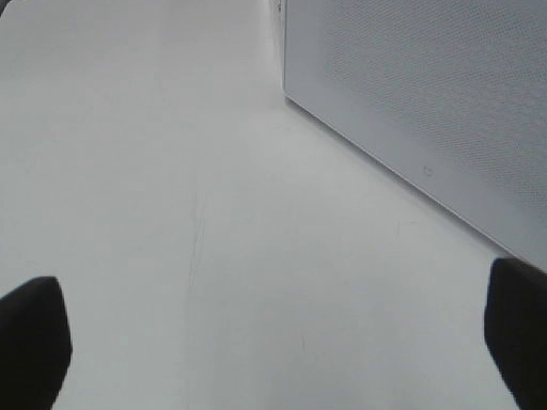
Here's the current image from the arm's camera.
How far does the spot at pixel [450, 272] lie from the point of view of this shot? Somewhere near 413 mm.
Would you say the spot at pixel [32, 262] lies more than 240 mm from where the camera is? Yes
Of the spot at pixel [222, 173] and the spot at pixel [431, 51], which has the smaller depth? the spot at pixel [431, 51]
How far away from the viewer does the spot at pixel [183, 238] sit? Roughly 441 mm from the viewpoint.
